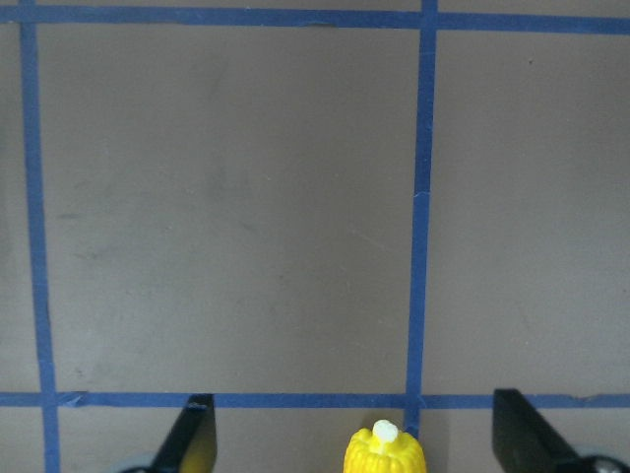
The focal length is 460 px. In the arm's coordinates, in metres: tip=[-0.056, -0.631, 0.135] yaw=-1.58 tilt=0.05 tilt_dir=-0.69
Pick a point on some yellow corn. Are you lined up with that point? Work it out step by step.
Yellow corn: at (381, 448)
Spot straight below the gripper: (331, 314)
Gap right in the picture ≈ 0.027 m
Gap up in the picture ≈ -0.073 m
Picture right, in the arm's axes = (cos(yaw), sin(yaw)) = (cos(-1.58), sin(-1.58)) = (-0.009, -1.000)
Picture up, in the arm's axes = (-sin(yaw), cos(yaw)) = (1.000, -0.009)
Move = gap right · picture right + gap up · picture up = 0.027 · (-0.009, -1.000) + (-0.073) · (1.000, -0.009) = (-0.073, -0.026) m
Goal = tip + move = (-0.056, -0.631) + (-0.073, -0.026) = (-0.129, -0.657) m
Length of the move = √((-0.073)² + (-0.026)²) = 0.077 m
Lined up (within 0.02 m)? 0.077 ≥ 0.02, so no
